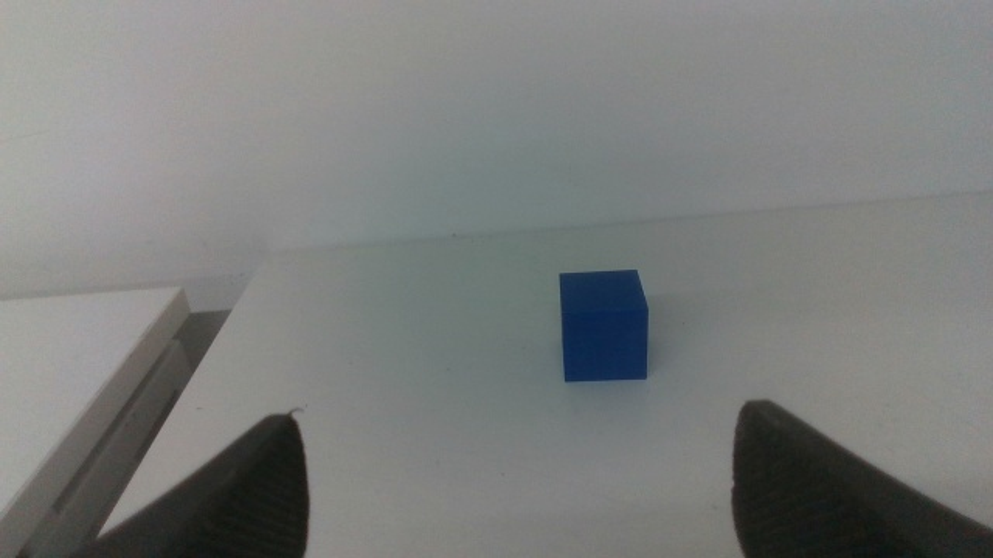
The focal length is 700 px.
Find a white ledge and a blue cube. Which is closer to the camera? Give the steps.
White ledge: at (78, 389), depth ~ 47.4 cm
Blue cube: at (604, 327), depth ~ 40.6 cm
Depths: 40.6 < 47.4
Answer: blue cube
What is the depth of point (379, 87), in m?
0.577
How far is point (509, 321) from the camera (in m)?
0.502
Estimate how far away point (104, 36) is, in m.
0.554
